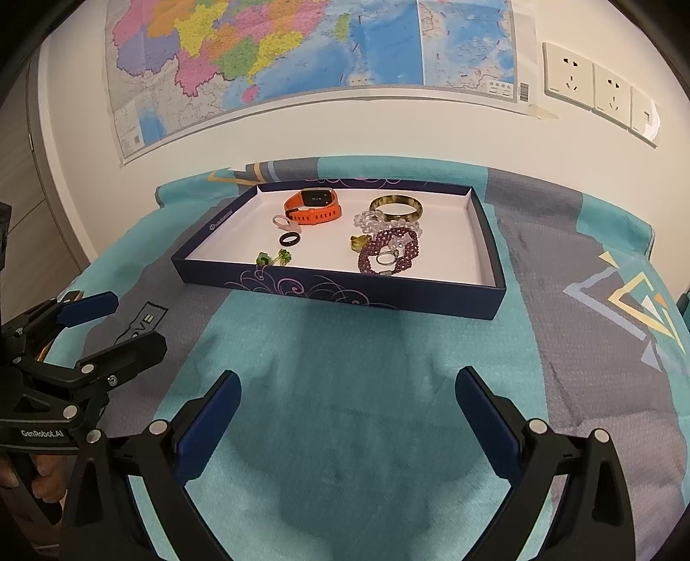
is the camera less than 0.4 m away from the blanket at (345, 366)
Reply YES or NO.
YES
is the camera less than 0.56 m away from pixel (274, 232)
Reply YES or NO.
YES
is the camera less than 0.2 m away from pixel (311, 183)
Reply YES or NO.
NO
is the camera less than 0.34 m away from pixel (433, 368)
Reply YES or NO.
YES
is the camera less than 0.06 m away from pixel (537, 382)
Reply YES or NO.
NO
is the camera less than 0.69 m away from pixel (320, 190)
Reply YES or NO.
YES
